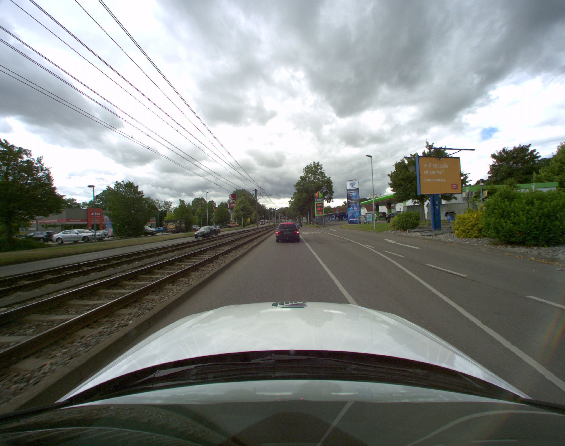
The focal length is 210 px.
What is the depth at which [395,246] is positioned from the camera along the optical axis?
11334 millimetres

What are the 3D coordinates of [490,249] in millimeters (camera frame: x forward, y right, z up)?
(8399, 8113, -1088)

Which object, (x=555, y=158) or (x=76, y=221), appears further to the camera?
(x=76, y=221)

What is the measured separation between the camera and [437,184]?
48.5ft

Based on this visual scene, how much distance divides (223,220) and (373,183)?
61002 mm

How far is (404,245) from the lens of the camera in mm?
11274

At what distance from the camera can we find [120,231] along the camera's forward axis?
29.7 m

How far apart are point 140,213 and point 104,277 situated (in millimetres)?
28460

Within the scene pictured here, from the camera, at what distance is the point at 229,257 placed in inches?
347

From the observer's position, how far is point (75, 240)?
22882 mm

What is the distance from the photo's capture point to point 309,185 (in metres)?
48.6

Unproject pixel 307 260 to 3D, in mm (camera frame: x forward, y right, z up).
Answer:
(8200, 829, -1489)

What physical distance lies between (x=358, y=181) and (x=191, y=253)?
31.2 metres

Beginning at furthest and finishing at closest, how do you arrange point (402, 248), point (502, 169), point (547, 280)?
1. point (502, 169)
2. point (402, 248)
3. point (547, 280)

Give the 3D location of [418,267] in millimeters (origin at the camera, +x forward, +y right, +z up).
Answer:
(6590, 4129, -1422)

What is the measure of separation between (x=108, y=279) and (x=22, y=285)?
2.64 meters

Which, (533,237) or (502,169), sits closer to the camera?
(533,237)

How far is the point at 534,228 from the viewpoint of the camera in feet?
24.9

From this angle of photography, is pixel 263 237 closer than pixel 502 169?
Yes

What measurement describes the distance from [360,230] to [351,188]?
41.2 feet

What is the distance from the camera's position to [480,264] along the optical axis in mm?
6472

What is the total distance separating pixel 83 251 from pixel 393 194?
31437 millimetres

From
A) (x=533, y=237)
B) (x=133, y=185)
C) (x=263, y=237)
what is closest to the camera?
(x=533, y=237)
